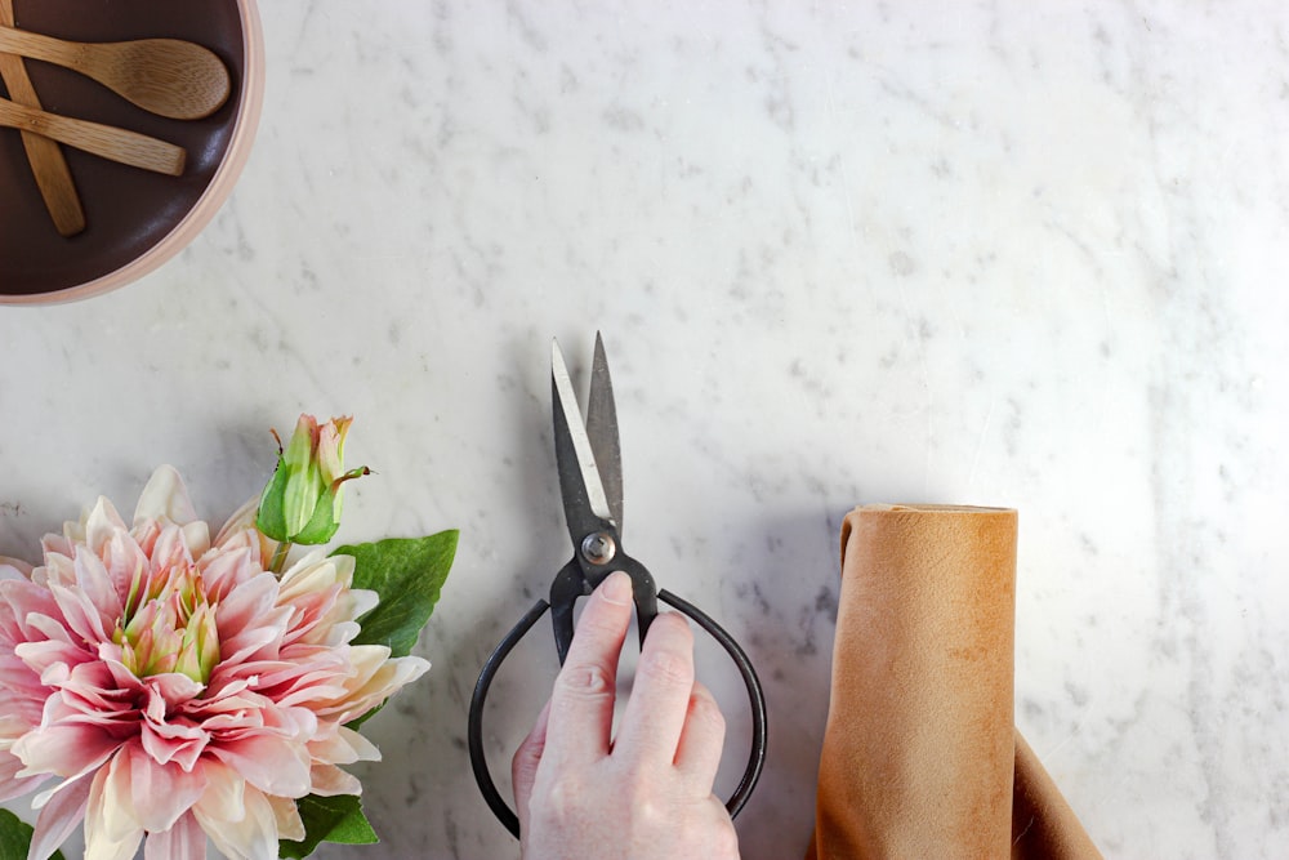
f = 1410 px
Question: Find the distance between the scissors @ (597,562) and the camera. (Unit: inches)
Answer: Maybe 18.7in.

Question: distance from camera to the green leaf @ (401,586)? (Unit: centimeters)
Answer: Looks like 49.4cm.

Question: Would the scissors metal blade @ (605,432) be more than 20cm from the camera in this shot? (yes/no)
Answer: Yes.

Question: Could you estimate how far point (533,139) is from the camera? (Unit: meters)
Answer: I'd say 0.513m.

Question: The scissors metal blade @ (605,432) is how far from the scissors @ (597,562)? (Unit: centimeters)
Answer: My estimate is 4.6cm.

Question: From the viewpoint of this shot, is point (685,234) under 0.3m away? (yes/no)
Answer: No.

